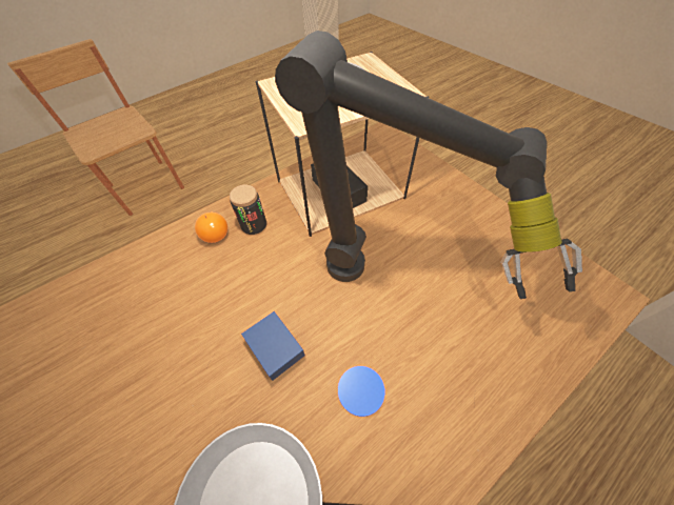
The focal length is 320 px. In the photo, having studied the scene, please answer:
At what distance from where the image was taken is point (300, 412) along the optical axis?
24.56 inches

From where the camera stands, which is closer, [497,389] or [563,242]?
[563,242]

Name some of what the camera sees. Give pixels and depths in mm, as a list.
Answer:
- box (273, 345): 662 mm
- jar (248, 209): 797 mm
- coaster (361, 390): 641 mm

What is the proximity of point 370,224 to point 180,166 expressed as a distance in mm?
2093

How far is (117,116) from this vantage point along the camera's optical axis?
6.640 feet

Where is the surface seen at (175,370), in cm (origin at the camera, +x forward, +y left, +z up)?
(67.4, 34.5, -25.3)

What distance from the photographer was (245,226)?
849 millimetres

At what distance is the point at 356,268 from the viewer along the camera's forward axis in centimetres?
77.2

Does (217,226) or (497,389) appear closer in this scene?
(497,389)

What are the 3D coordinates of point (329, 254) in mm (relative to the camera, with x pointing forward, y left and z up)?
(723, 18, -4)

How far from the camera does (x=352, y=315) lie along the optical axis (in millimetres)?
740

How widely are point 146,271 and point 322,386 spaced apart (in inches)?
21.37

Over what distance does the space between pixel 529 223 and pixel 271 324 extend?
0.54m

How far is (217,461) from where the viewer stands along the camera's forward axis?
1.874 feet

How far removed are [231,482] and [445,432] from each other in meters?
0.40

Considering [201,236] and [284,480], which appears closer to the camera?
[284,480]

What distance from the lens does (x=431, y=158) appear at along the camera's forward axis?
1.06 m

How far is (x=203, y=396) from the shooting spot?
0.65 m
